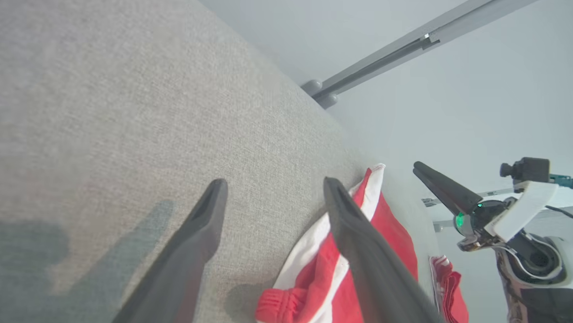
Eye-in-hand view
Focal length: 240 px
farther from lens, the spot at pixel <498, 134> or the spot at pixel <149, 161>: The spot at pixel <498, 134>.
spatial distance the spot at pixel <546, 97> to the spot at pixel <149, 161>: 0.967 meters.
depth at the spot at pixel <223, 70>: 0.219 meters.
